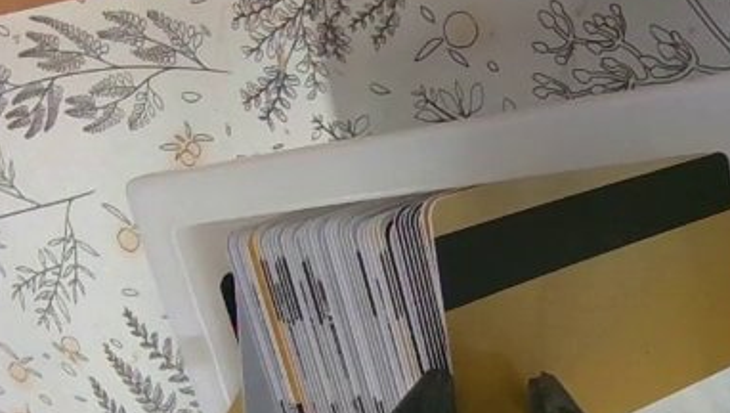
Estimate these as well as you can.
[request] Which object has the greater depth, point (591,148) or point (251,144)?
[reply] Point (251,144) is further away.
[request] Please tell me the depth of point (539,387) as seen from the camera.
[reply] Point (539,387) sits about 12.9cm away.
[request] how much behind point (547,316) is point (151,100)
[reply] Point (151,100) sits 11.9cm further back.
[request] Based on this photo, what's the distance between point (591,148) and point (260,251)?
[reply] approx 6.3cm
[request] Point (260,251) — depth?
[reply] Depth: 15.3cm.
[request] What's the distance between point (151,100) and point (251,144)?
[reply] Approximately 3.5cm.
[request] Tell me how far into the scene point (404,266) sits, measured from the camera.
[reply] Estimated at 14.0cm.
